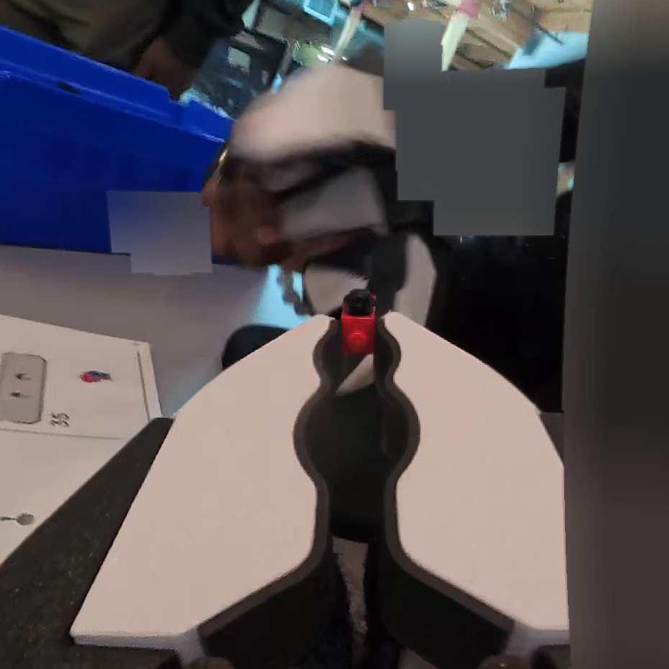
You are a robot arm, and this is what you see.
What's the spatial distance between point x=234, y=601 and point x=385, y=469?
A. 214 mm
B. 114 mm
A.
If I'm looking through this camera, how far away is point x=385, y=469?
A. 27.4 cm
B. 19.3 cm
A.
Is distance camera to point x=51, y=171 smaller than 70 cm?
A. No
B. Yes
B.
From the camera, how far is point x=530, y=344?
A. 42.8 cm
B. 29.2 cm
B.
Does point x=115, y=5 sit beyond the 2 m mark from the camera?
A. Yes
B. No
B.
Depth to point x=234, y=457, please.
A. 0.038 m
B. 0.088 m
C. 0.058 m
B.
